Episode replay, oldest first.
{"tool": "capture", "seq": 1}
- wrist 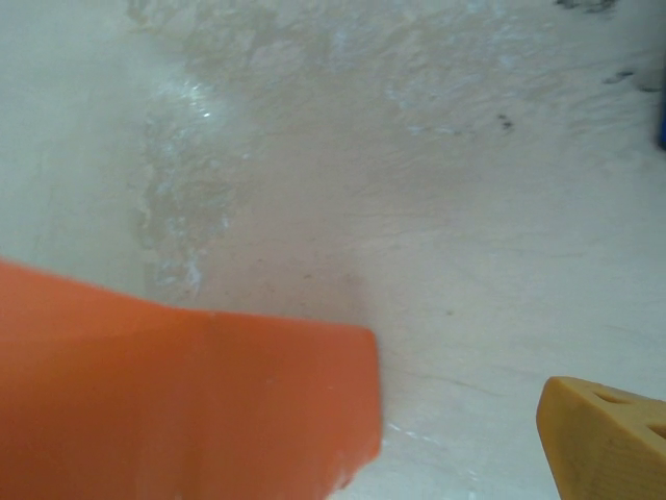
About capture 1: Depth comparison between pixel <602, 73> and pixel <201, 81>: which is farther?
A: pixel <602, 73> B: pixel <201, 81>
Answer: B
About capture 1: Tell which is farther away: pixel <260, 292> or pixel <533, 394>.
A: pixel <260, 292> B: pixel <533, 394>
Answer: A
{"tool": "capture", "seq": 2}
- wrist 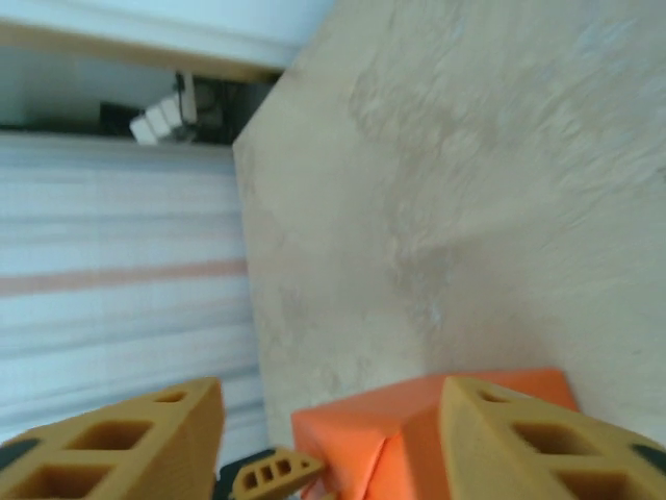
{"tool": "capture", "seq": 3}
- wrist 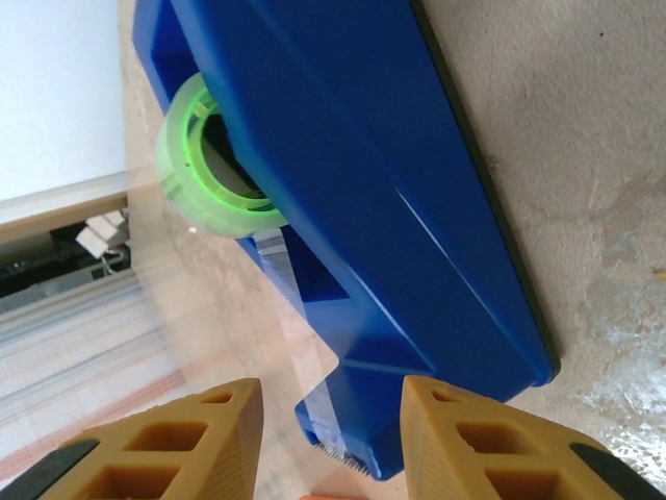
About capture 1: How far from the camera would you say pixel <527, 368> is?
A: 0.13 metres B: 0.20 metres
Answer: B
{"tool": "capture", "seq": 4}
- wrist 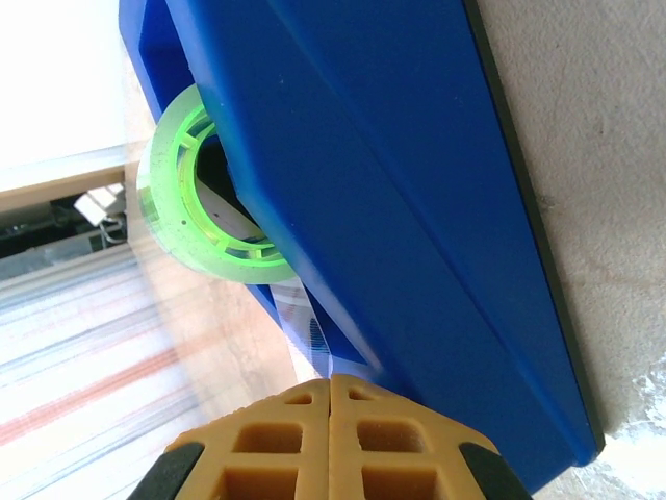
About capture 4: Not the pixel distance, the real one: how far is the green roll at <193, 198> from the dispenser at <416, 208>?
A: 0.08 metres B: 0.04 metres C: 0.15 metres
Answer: B
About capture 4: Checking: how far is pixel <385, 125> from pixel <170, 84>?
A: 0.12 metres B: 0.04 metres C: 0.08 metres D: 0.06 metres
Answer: D
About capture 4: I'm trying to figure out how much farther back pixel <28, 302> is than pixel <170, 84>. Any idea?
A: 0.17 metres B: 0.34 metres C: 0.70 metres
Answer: C
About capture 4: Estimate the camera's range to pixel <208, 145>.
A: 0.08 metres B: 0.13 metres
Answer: A
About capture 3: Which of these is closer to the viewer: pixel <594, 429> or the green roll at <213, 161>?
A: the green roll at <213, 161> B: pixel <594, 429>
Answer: A
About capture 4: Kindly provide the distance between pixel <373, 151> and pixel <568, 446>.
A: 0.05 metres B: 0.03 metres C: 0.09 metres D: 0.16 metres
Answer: C
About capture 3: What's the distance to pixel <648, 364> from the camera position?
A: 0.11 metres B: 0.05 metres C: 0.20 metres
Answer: A
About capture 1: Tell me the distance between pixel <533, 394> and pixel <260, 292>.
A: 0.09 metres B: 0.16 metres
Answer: B
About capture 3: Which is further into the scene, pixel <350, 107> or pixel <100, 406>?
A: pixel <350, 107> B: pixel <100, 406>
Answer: B
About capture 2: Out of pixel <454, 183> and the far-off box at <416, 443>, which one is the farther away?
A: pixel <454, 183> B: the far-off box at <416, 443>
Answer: A
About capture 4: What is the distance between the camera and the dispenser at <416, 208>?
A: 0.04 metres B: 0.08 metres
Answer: B
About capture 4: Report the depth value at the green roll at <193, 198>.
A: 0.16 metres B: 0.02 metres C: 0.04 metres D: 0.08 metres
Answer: D
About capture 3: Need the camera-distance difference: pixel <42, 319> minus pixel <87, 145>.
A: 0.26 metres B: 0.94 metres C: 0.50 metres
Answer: A
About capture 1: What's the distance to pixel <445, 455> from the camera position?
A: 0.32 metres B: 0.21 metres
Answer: B
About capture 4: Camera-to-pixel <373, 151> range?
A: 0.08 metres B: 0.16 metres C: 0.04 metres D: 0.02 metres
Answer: A
